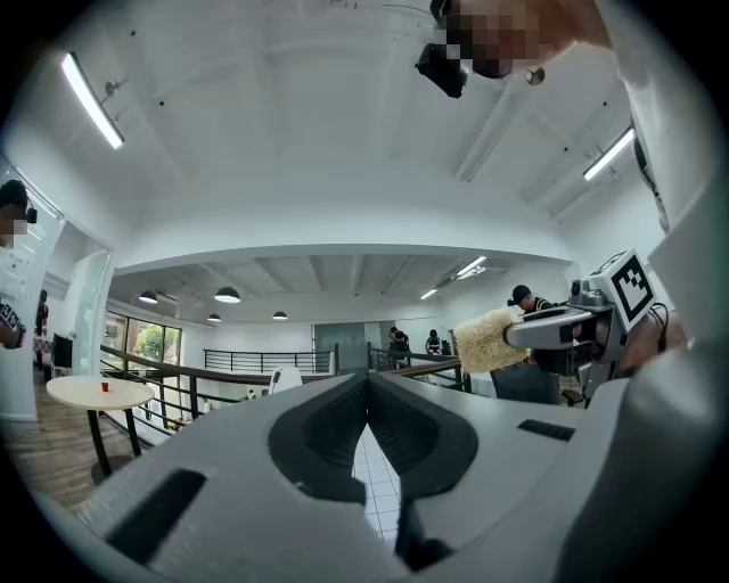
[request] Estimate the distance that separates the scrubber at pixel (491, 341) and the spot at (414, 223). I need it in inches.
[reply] 71.2 in
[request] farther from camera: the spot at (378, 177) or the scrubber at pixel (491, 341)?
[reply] the spot at (378, 177)
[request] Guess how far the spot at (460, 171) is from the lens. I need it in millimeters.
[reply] 2000 mm
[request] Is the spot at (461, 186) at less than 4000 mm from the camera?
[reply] yep
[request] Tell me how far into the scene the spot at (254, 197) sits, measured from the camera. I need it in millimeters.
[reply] 1639 mm
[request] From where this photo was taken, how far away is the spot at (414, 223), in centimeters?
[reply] 175.9 cm
